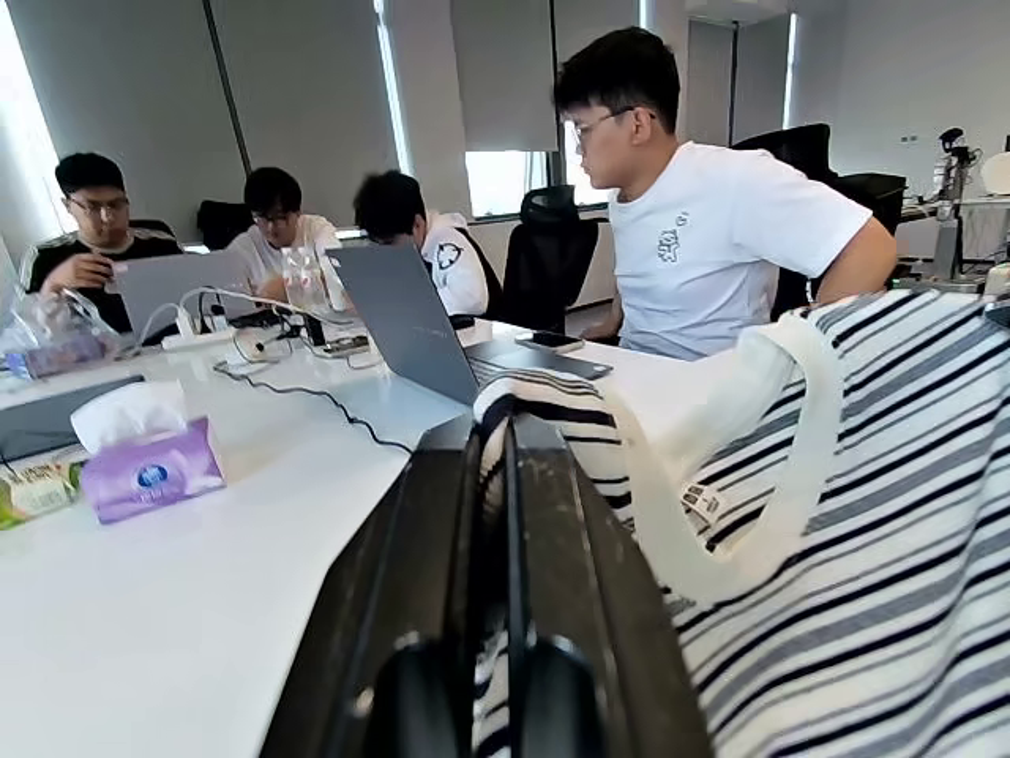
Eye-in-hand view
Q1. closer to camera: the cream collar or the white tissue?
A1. cream collar

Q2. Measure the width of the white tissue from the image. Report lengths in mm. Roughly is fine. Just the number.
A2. 58

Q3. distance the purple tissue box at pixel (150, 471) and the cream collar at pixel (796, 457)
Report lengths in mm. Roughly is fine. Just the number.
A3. 558

